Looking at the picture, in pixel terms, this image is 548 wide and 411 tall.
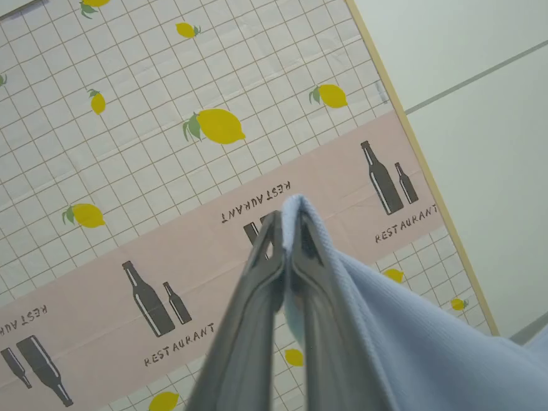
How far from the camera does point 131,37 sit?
2.085 feet

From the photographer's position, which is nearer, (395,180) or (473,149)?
(395,180)

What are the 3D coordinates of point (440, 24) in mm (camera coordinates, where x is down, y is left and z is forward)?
(-539, -494, 869)

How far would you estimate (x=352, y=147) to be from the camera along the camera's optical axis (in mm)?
704

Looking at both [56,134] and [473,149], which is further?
[473,149]

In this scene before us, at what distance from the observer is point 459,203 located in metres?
0.910

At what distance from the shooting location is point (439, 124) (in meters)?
0.888

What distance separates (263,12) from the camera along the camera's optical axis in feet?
2.186

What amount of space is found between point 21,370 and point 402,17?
1303 millimetres

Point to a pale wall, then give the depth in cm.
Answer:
(534, 141), 92.6 cm

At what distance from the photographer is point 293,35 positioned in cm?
67.7

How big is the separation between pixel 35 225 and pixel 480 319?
1.059m

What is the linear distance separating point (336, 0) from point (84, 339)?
3.098 ft

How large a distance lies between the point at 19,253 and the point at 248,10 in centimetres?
71.9

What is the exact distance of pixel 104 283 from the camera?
0.651 m

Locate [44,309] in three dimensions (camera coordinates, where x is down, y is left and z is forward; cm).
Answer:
(22.2, 48.8, 63.9)

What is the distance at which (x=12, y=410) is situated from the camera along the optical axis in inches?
25.27
